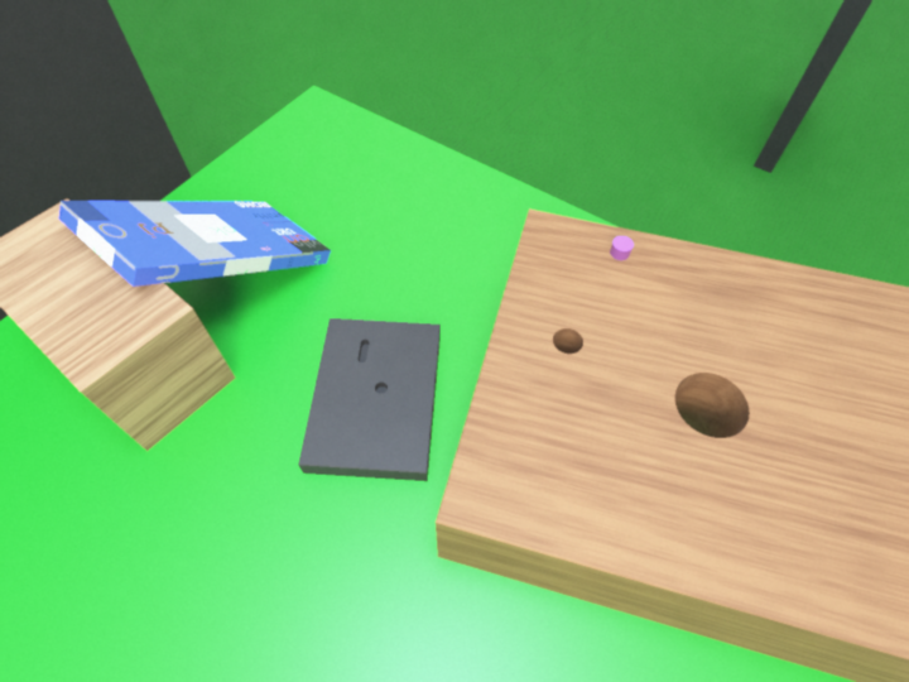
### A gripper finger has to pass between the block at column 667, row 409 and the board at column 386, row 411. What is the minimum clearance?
16 mm

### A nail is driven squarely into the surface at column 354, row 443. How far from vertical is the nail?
0°

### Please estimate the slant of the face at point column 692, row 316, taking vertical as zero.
90°

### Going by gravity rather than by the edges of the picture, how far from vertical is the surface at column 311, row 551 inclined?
90°

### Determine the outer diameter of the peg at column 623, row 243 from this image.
10 mm

